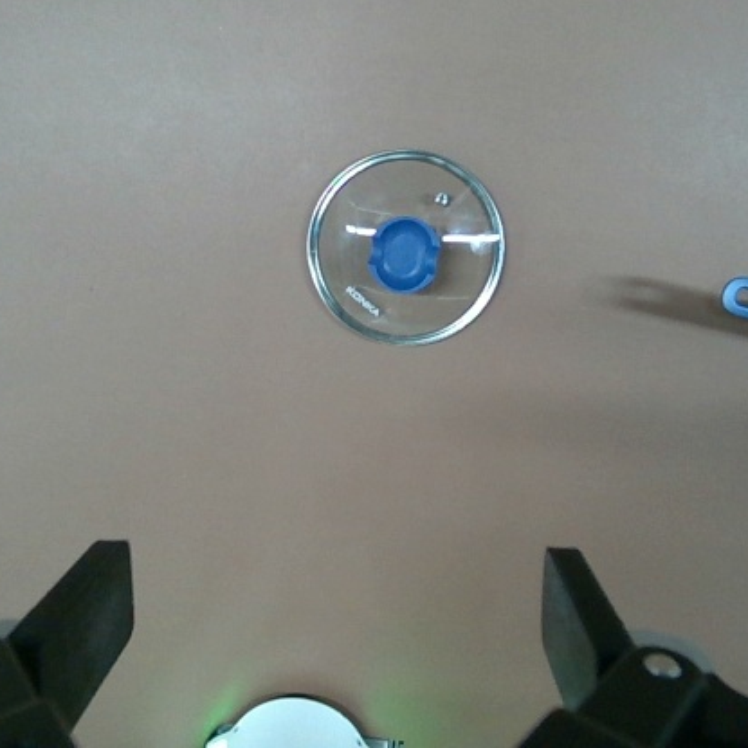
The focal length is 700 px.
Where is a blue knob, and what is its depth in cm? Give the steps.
Position in the image: (406, 244)
Endpoints: (397, 292), (410, 216)
Size in pixels = √((410 - 397)² + (292 - 216)²) = 77 px
Real size ≈ 6.3 cm
Distance = focal length · real size / size in pixels = 700 · 6.3 / 77 = 57.3 cm
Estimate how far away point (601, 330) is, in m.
0.629
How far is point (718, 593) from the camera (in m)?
0.671
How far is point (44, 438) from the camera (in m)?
0.665
